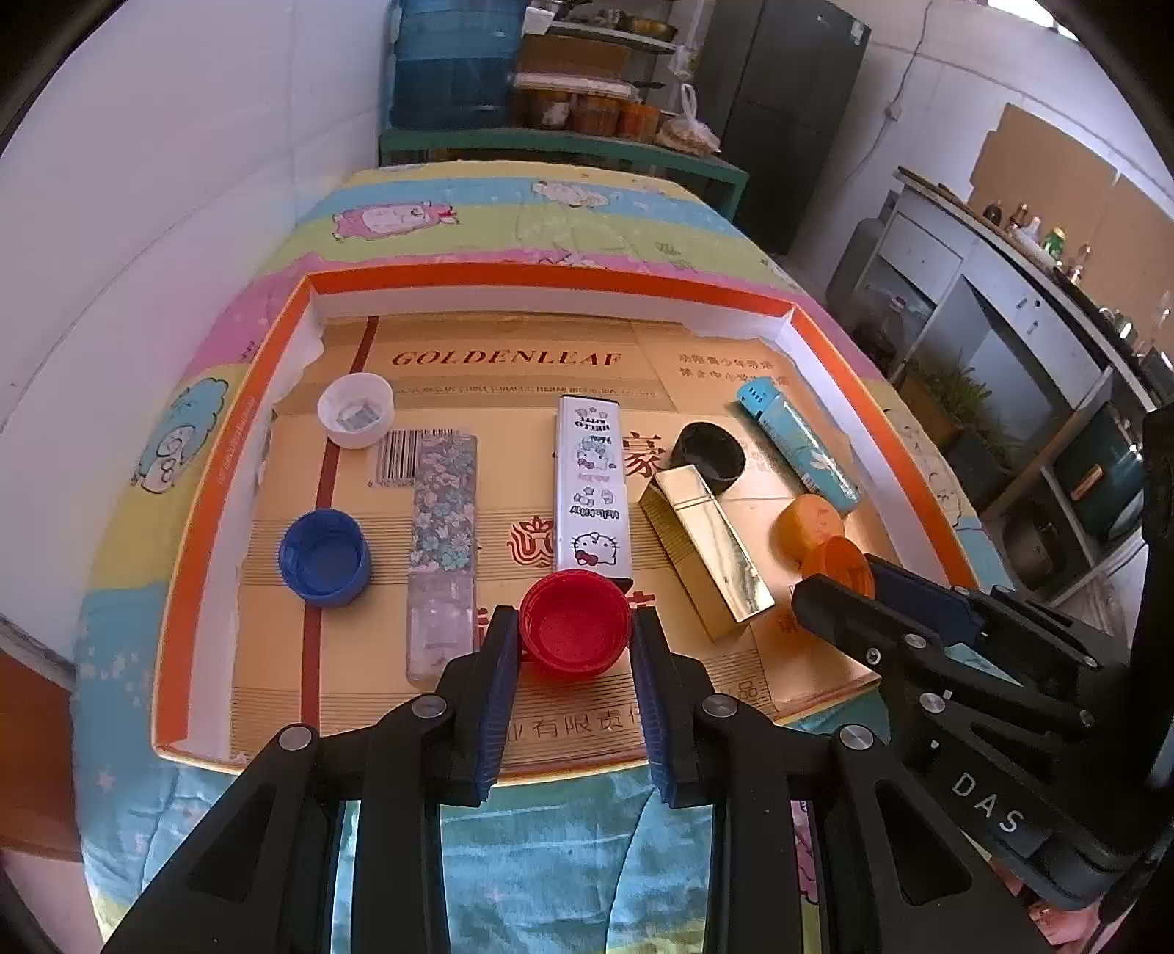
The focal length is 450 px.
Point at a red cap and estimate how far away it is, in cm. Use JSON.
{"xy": [572, 617], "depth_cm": 12.7}
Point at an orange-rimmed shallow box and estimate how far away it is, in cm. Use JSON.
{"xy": [478, 349], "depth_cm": 21.4}
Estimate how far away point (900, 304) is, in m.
1.115
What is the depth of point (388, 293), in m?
0.210
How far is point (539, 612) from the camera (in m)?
0.124
